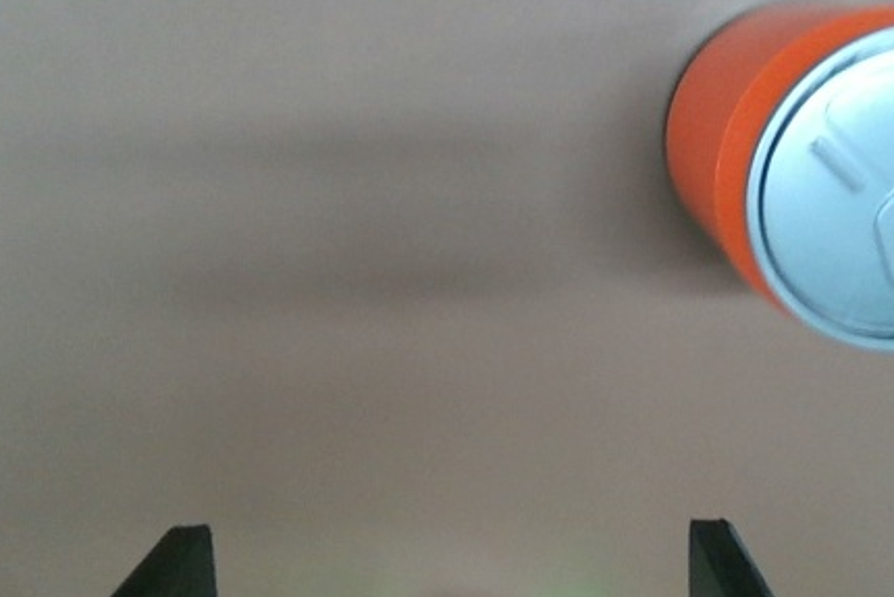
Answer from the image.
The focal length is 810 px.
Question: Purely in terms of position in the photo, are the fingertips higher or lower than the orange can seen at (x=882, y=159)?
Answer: Lower.

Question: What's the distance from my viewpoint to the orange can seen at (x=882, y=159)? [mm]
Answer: 391 mm.

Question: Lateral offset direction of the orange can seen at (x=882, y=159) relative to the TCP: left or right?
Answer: Right.

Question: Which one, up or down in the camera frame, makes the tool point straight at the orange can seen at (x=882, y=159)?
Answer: Up.

